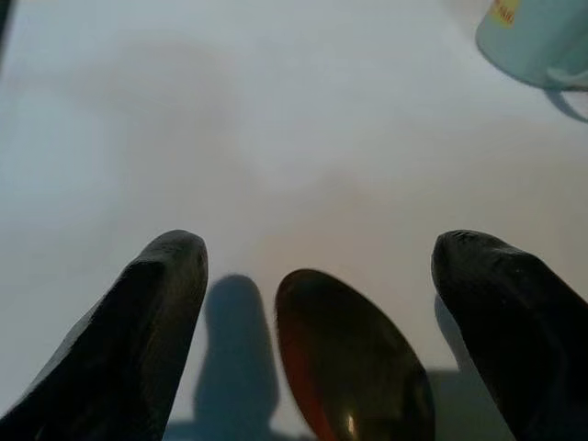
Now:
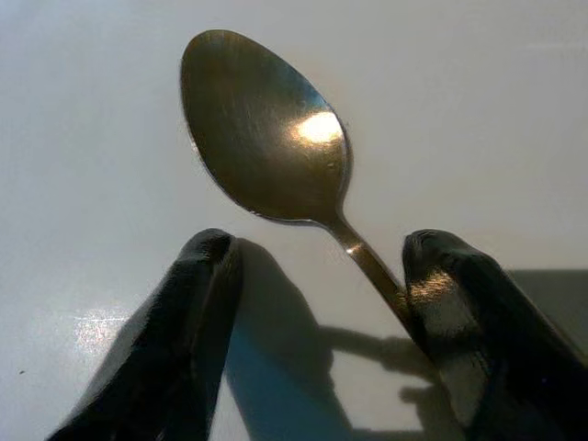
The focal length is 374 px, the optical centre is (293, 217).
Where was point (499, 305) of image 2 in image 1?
on the gripper
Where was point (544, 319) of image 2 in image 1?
on the gripper
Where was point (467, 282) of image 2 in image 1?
on the gripper
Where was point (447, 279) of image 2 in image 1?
on the gripper
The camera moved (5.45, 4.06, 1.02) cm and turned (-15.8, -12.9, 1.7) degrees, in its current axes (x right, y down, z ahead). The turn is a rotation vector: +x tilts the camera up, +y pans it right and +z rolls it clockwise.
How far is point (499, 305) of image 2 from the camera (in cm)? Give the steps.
Match in image 1: it moves with the camera, so can't triangulate
Depth by eye ≈ 6.6 cm
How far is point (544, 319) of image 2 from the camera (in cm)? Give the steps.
Match in image 1: it moves with the camera, so can't triangulate
Depth by eye ≈ 6.5 cm
